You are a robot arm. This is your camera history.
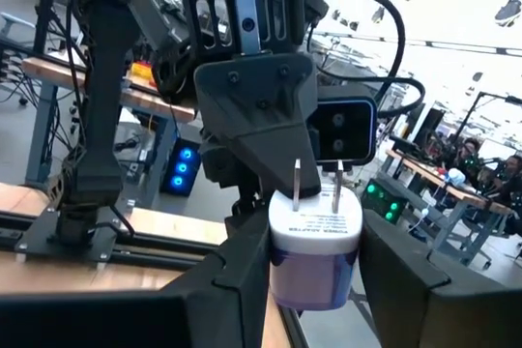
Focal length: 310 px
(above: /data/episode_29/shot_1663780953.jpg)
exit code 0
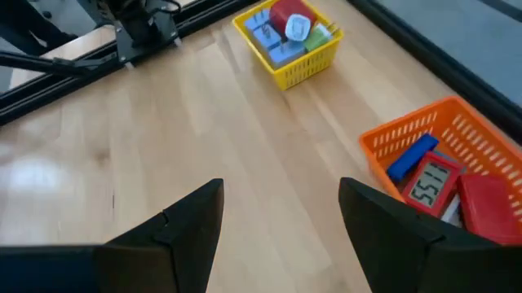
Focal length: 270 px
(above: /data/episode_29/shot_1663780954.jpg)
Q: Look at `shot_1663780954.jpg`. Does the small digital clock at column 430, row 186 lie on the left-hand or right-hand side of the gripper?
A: right
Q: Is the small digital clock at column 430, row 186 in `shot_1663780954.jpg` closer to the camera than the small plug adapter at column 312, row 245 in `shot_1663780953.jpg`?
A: nope
